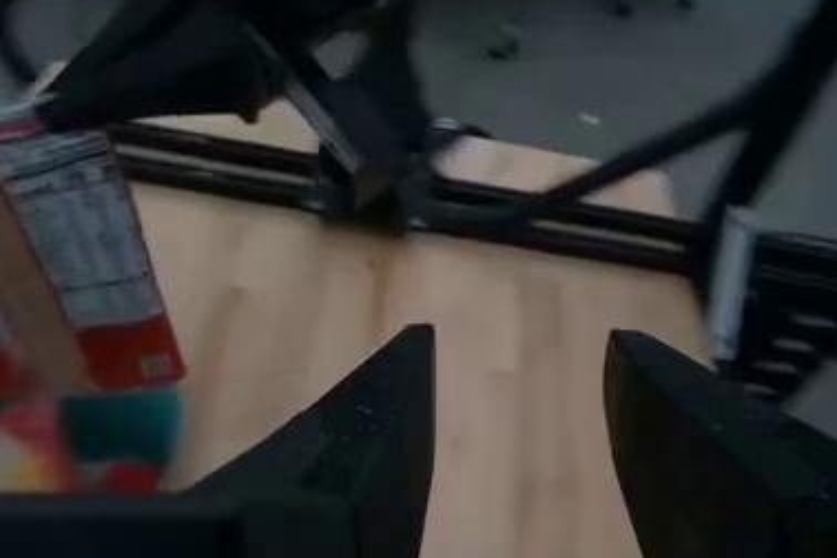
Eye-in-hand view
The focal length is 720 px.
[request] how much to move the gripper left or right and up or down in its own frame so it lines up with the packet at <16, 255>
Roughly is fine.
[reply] left by 20 cm, down by 5 cm
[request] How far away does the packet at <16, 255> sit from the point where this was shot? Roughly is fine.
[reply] ~30 cm
